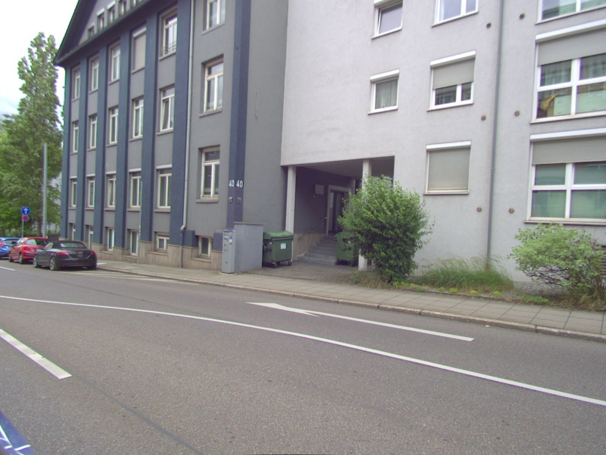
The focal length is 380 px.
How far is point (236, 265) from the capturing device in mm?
14754

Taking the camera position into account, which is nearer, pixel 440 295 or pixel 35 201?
pixel 440 295

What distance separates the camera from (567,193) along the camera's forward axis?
10533 mm

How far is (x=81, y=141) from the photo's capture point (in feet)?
81.8

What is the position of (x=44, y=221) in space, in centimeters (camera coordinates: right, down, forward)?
(-2503, -60, 3579)

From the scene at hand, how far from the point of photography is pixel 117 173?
845 inches

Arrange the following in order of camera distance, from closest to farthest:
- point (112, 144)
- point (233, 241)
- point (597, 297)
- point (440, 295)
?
point (597, 297), point (440, 295), point (233, 241), point (112, 144)

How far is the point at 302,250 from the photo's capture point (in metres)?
18.3

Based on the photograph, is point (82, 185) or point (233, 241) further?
point (82, 185)

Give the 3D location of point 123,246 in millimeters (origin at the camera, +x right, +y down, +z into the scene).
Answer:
(-10169, 1038, 21051)

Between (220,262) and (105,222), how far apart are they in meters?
11.6

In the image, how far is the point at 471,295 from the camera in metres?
9.37

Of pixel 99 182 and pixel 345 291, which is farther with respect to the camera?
pixel 99 182

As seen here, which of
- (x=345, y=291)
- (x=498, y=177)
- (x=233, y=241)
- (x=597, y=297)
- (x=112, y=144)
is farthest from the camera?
(x=112, y=144)

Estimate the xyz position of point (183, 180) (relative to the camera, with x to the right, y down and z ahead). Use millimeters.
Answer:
(-5491, -2115, 17237)

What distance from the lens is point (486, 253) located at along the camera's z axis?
11546 millimetres

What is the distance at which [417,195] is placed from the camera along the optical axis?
35.9 ft

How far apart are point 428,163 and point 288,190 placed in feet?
20.9

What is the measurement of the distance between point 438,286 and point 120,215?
58.1 feet

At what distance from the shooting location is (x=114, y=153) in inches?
869

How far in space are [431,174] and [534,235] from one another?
4161 mm

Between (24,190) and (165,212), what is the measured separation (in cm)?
2451

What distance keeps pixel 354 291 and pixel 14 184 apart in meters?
39.7
